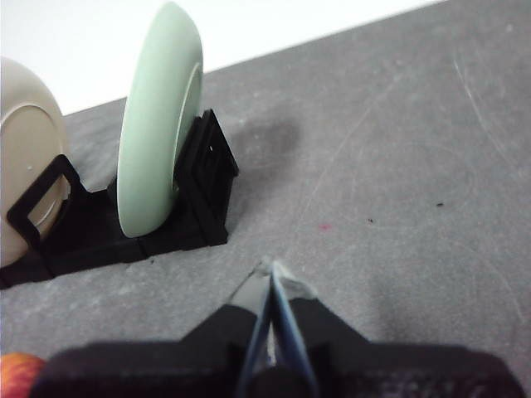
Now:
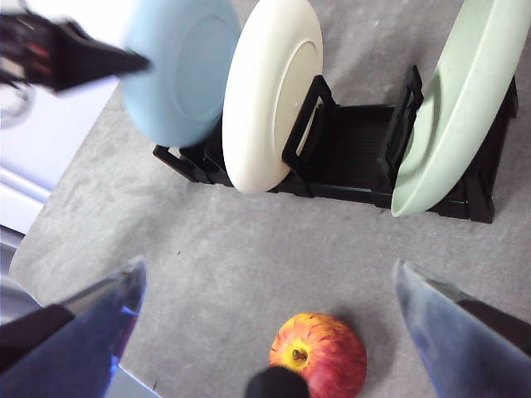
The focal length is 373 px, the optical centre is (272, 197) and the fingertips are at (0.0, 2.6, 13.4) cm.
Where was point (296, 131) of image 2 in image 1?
[29, 196]
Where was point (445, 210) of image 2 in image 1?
[187, 244]
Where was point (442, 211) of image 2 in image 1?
[184, 246]
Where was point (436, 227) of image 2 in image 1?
[179, 261]
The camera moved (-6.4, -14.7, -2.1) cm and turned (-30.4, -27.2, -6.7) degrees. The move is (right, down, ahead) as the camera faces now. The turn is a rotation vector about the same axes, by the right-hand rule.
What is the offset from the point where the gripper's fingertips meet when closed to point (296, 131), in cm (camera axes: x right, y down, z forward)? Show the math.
In image 1: (29, 196)
Lens distortion: small
Corrected for the turn = (29, 196) rotated by (30.4, 27.2, 6.7) degrees = (231, -26)
Parallax in y = -26 - 131 = -157 px
Pixels from centre = -26 - 197 = -223 px
Depth = (focal length * move down - pixels from centre * move ahead) / parallax = (373 * (-14.7) - (-223) * (-2.1)) / (-157) = (-5483.1 - 468.3) / (-157) = -5951.4 / (-157) = 37.9 cm
Right of the camera = (x - centre x) * depth / focal length = (296 - 272) * 37.9 / 373 = 2.4 cm
Down from the camera = (y - centre y) * depth / focal length = (131 - 197) * 37.9 / 373 = -6.7 cm
From the fingertips = (right, down, depth) - fingertips = (2.4, -6.7, 37.9) - (0.0, 2.6, 13.4) = (2.4, -9.3, 24.5) cm
Between the fingers? no
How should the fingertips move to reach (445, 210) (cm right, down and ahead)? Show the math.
In image 1: (187, 244)
Lens distortion: small
Corrected for the turn = (187, 244) rotated by (30.4, 27.2, 6.7) degrees = (380, 33)
Parallax in y = 33 - 210 = -177 px
Pixels from centre = 33 - 197 = -164 px
Depth = (focal length * move down - pixels from centre * move ahead) / parallax = (373 * (-14.7) - (-164) * (-2.1)) / (-177) = (-5483.1 - 344.4) / (-177) = -5827.5 / (-177) = 32.9 cm
Right of the camera = (x - centre x) * depth / focal length = (445 - 272) * 32.9 / 373 = 15.3 cm
Down from the camera = (y - centre y) * depth / focal length = (210 - 197) * 32.9 / 373 = 1.1 cm
From the fingertips = (right, down, depth) - fingertips = (15.3, 1.1, 32.9) - (0.0, 2.6, 13.4) = (15.3, -1.5, 19.5) cm
Between the fingers? no
